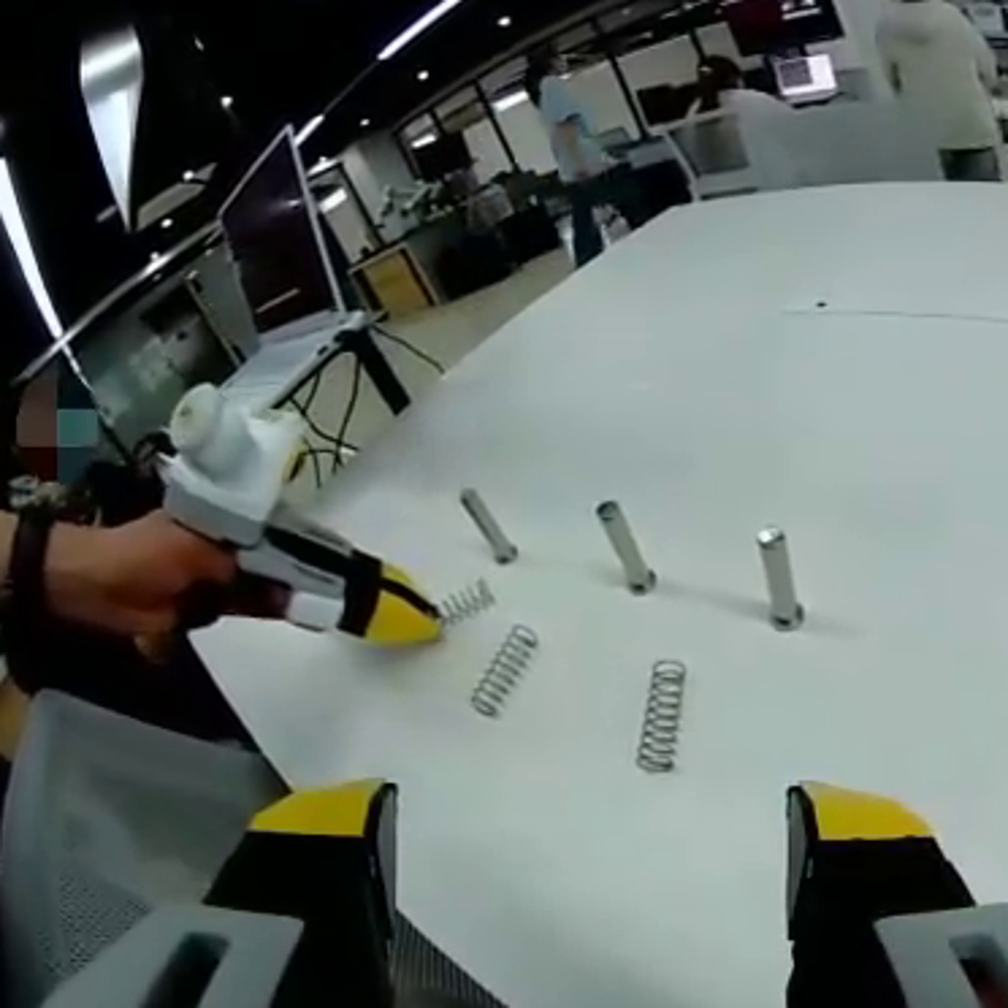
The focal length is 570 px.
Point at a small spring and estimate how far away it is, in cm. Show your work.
Position in the image: (518, 646)
Edges: (480, 713), (530, 629)
Apparent size = sqrt((530 - 480)^2 + (713 - 629)^2) = 98 px
Actual size ≈ 5.6 cm
Distance from the camera = focal length * actual size / apparent size = 570 * 5.6 / 98 = 32.6 cm
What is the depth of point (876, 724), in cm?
20.8
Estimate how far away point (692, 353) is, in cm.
51.3
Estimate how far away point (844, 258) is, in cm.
56.9
